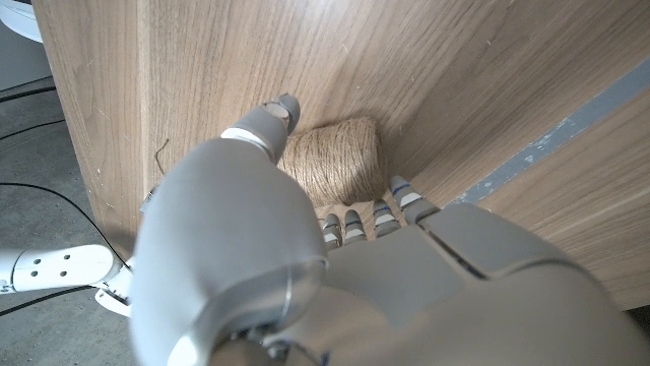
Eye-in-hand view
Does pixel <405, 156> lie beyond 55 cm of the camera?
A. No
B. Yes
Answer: A.
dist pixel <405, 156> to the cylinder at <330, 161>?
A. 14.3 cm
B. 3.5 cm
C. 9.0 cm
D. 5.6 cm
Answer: C.
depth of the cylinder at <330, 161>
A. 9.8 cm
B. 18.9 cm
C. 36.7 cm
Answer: B.
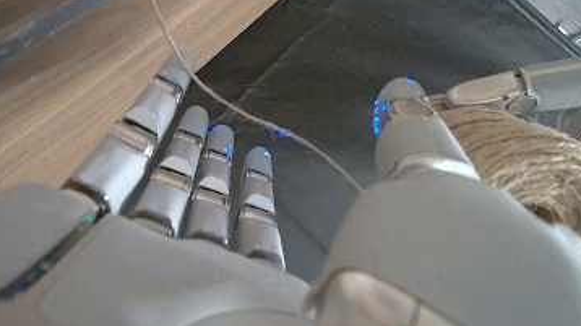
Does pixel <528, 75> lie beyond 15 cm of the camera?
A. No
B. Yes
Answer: B.
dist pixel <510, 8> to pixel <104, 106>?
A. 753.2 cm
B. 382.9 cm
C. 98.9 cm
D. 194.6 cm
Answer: C.
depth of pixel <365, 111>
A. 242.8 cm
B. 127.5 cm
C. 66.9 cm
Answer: C.
